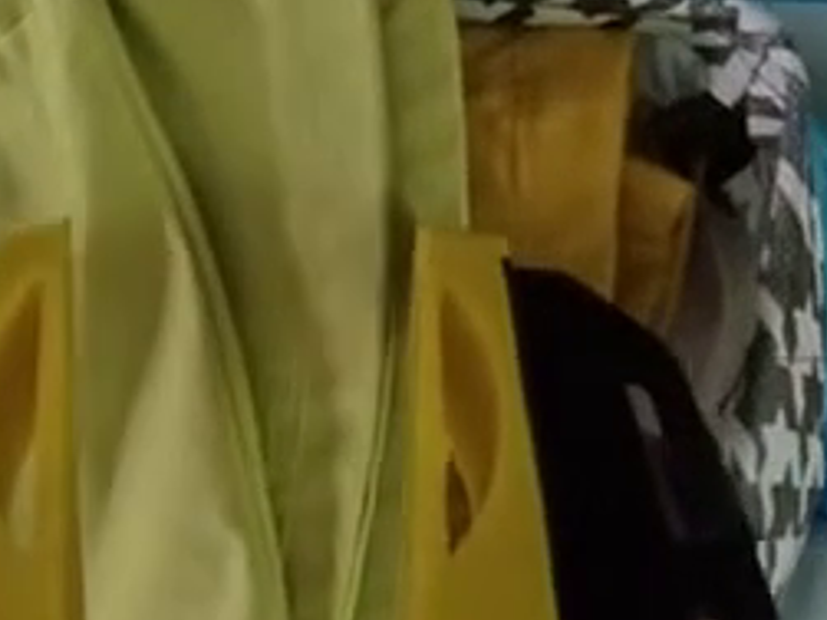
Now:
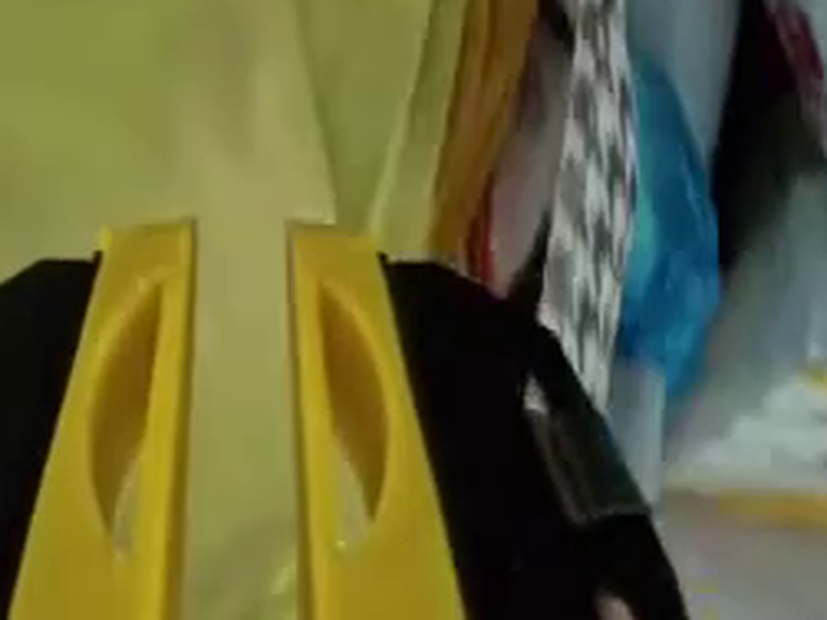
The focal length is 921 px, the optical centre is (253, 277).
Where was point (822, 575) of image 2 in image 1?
out of view
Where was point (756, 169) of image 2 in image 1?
out of view
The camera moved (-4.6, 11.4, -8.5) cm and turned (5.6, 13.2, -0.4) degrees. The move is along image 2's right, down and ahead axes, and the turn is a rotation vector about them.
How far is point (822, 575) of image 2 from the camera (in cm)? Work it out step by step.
Same point in image 1: out of view, so can't triangulate
Estimated depth ≈ 101.5 cm
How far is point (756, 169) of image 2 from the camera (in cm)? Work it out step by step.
Same point in image 1: out of view, so can't triangulate
Estimated depth ≈ 70.6 cm
